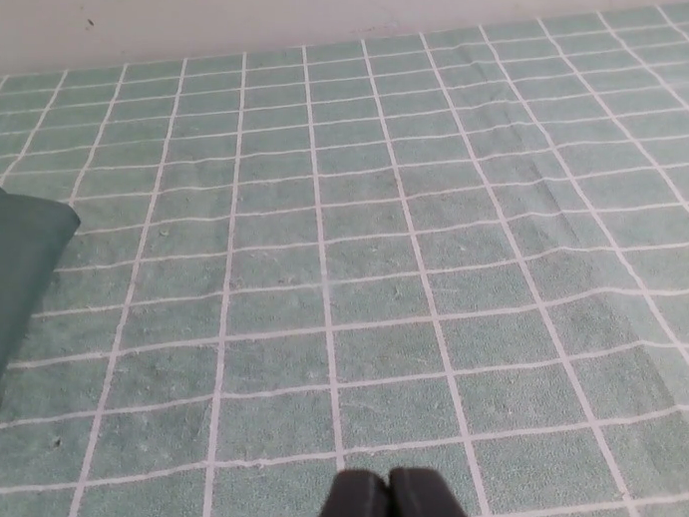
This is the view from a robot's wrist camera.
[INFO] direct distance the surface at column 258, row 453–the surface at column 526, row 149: 28.6cm
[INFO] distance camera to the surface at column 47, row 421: 36.8cm
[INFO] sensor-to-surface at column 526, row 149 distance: 54.6cm
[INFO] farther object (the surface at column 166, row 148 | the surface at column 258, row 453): The surface at column 166, row 148
